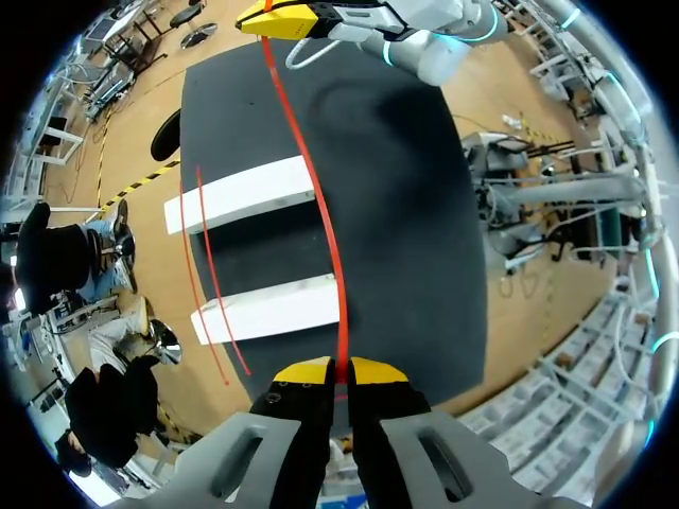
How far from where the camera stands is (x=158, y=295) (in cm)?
113.3

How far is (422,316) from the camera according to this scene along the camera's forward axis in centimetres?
50.7

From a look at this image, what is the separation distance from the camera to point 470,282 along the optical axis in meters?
0.515

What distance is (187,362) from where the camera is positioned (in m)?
1.212

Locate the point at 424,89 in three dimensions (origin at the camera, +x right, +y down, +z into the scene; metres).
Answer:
(0.214, -0.461, 0.439)

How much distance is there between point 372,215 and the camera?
1.525ft

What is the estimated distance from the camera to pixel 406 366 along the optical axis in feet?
1.705

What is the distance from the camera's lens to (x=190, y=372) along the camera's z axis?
1.223 m

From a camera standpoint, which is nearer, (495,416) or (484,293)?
(484,293)

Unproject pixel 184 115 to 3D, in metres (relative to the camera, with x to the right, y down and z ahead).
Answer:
(-0.412, -0.379, 0.371)

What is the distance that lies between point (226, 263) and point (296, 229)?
0.170m

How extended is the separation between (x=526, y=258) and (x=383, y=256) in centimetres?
119.8

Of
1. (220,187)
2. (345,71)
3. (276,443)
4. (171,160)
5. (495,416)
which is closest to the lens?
(276,443)

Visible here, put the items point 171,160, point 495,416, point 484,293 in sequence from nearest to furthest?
point 484,293 < point 171,160 < point 495,416

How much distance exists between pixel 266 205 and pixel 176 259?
1.201m

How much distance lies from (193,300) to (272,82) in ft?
4.237

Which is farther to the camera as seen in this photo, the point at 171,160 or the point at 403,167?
the point at 171,160

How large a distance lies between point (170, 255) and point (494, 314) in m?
2.348

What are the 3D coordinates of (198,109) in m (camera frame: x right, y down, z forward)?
(-0.366, -0.384, 0.377)

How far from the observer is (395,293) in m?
0.491

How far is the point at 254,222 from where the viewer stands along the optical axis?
1.428 feet

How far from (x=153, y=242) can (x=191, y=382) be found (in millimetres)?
1059

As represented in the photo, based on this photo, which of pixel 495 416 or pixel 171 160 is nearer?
pixel 171 160
